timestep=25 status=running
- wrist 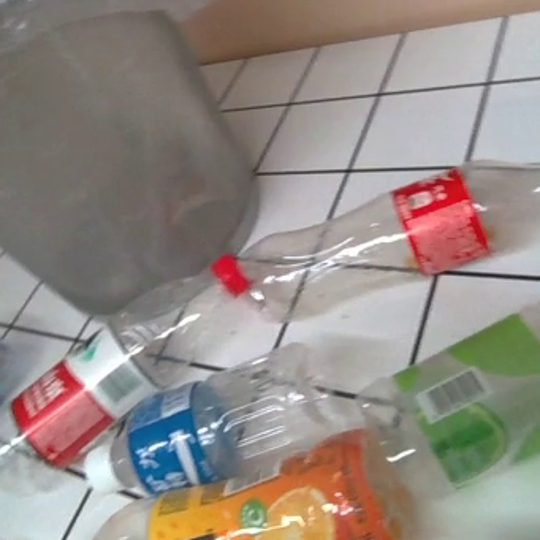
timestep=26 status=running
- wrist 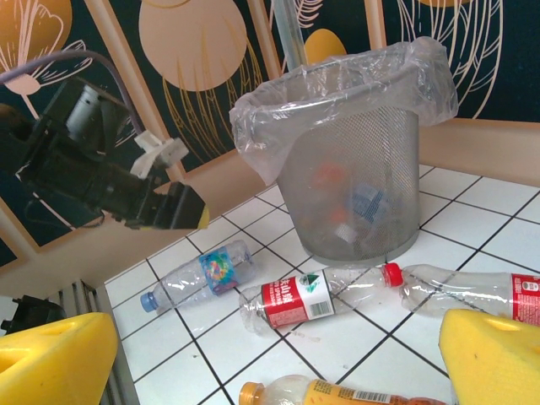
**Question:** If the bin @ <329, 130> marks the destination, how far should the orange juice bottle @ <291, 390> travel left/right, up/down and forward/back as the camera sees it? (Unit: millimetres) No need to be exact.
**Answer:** right 48; up 276; forward 53

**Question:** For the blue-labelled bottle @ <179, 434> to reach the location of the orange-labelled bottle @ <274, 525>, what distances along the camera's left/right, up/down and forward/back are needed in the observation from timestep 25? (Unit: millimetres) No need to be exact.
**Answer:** right 51; down 22; back 59

